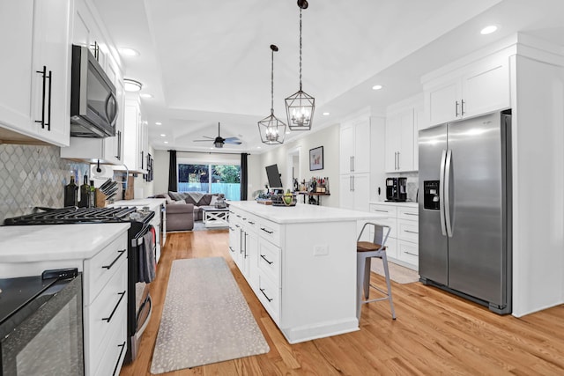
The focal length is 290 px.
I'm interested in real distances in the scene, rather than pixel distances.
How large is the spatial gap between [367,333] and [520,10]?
8.90 ft

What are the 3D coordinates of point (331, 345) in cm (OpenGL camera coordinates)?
(35, -111, -207)

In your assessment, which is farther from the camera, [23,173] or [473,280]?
[473,280]

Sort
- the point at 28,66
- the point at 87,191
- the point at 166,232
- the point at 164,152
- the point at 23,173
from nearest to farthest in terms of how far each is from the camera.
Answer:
the point at 28,66
the point at 23,173
the point at 87,191
the point at 166,232
the point at 164,152

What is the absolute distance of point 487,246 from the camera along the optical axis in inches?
107

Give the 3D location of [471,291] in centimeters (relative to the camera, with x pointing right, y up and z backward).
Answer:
(185, -101, -287)

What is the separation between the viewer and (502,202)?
2604mm

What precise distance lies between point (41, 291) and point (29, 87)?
0.88 meters

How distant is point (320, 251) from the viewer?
7.20ft

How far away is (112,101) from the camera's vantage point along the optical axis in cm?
220

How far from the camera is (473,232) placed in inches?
112

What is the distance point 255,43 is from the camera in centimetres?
405

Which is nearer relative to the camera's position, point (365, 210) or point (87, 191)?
point (87, 191)

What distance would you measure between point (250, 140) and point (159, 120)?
12.6 feet

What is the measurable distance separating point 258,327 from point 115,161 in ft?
6.63

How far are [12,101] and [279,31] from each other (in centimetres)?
329

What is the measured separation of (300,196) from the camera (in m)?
7.61

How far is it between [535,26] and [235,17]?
2967 millimetres

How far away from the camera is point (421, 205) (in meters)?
3.44

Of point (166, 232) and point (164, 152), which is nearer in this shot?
point (166, 232)

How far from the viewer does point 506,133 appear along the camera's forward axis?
8.63ft

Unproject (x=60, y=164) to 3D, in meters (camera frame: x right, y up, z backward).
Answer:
(-1.75, 0.19, -2.32)

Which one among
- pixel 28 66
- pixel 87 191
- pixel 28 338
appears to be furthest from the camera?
pixel 87 191
